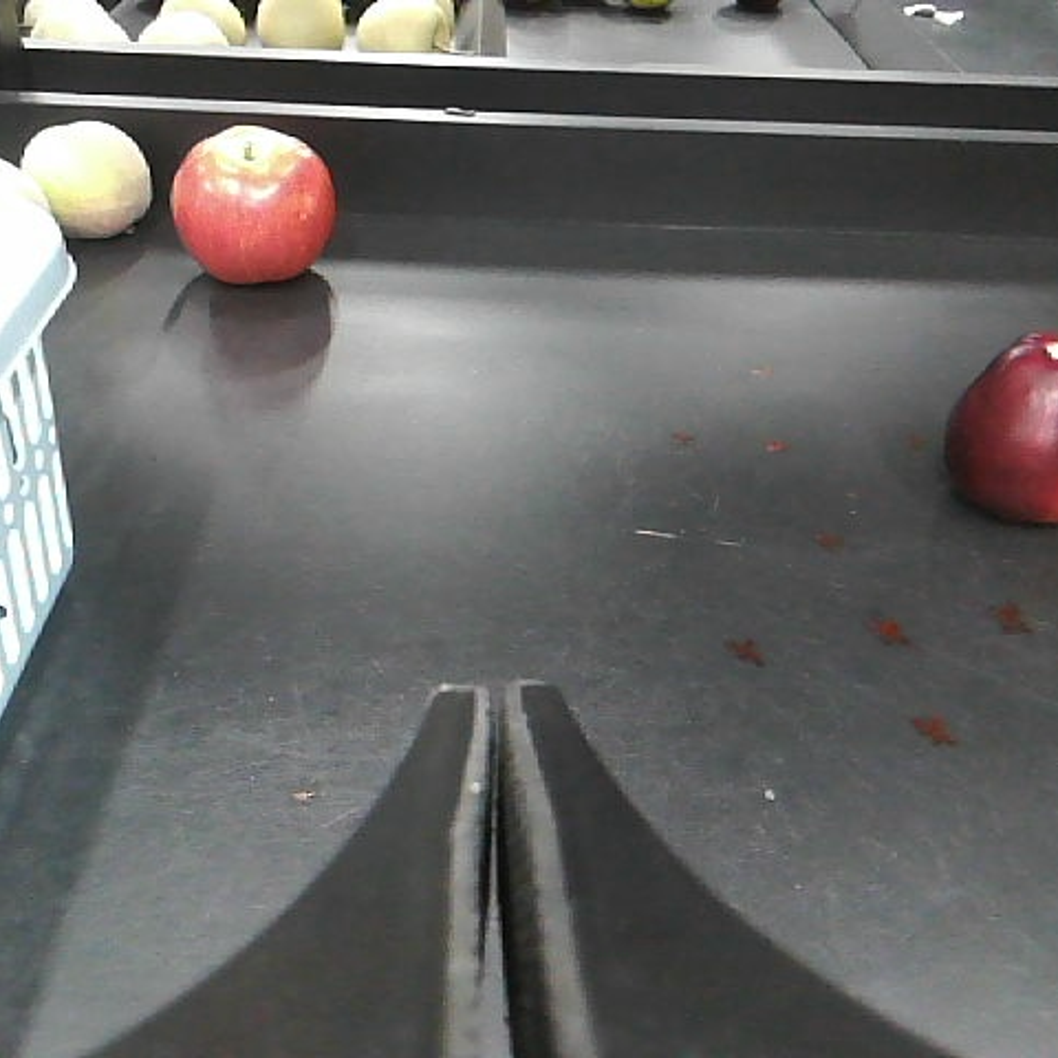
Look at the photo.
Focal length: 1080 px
To crop the dark red apple at pixel (1043, 424) out of this picture while leaving the bright red apple at pixel (254, 192) in, which edge, left or right, should the crop come from? Answer: right
Which way would a fan aimed from the bright red apple at pixel (254, 192) at the dark red apple at pixel (1043, 424) push the air, right or left as seen by the camera? Answer: right
Sweeping a ruler's edge bottom-to-top across the picture, which object does it meet first, the bright red apple at pixel (254, 192) or the dark red apple at pixel (1043, 424)? Answer: the dark red apple
